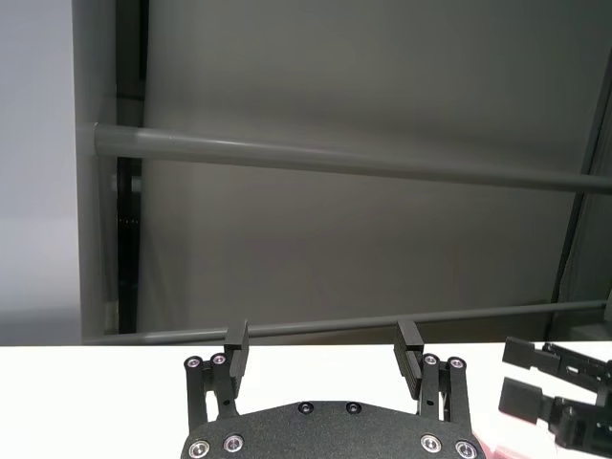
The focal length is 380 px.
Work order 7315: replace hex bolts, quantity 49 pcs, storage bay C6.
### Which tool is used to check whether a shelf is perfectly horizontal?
A spirit level

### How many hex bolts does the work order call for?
49 pcs

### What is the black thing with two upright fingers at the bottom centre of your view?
A robot gripper

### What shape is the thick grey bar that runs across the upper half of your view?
It is a long, straight, round tube.

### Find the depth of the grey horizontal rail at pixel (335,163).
0.688 meters

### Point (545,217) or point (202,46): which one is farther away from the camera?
Point (545,217)

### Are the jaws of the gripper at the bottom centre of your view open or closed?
They are open, with a wide gap between them.

